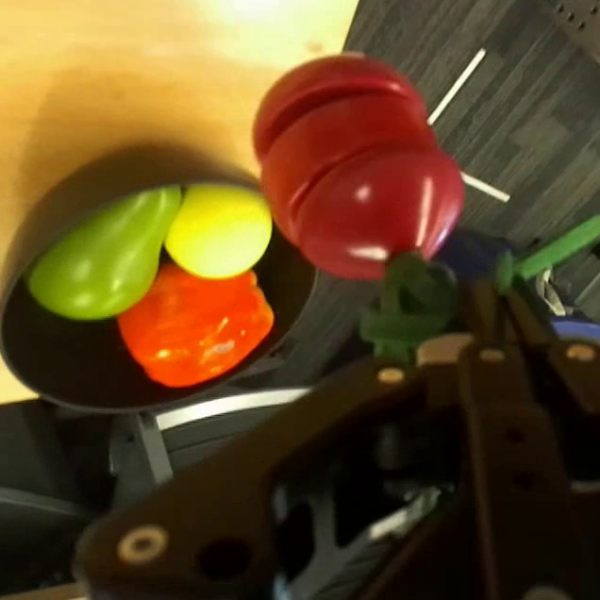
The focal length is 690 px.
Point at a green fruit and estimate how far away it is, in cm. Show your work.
Position in the image: (93, 273)
Edge pixels: (44, 306), (172, 220)
Size in pixels = √((172 − 44)² + (306 − 220)²) = 154 px
Real size ≈ 7.6 cm
Distance from the camera = focal length × real size / size in pixels = 690 × 7.6 / 154 = 34.1 cm
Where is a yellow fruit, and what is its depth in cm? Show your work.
Position in the image: (219, 232)
Edge pixels: (202, 276), (238, 187)
Size in pixels = √((238 − 202)² + (276 − 187)²) = 96 px
Real size ≈ 5.3 cm
Distance from the camera = focal length × real size / size in pixels = 690 × 5.3 / 96 = 38.1 cm
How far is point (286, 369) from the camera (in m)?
2.14
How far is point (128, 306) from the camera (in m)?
0.36
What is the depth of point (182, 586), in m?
0.08
